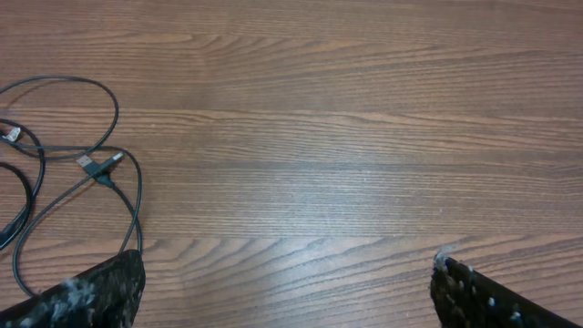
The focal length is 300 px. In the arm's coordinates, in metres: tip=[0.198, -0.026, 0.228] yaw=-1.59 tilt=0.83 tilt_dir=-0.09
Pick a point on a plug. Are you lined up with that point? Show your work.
Plug: at (96, 169)
Where the gripper would land if lowered vertically: (270, 275)
Gap right in the picture ~ -0.202 m
Gap up in the picture ~ 0.110 m
Picture right, in the arm's axes = (cos(yaw), sin(yaw)) = (cos(-1.59), sin(-1.59)) = (-0.019, -1.000)
Picture up, in the arm's axes = (-sin(yaw), cos(yaw)) = (1.000, -0.019)
Move = gap right * picture right + gap up * picture up = -0.202 * (-0.019, -1.000) + 0.110 * (1.000, -0.019) = (0.114, 0.200) m
Goal = tip + move = (0.198, -0.026) + (0.114, 0.200) = (0.312, 0.174) m
Distance to move = sqrt(0.114**2 + 0.200**2) = 0.230 m
Lined up (within 0.02 m)? 0.230 >= 0.02, so no
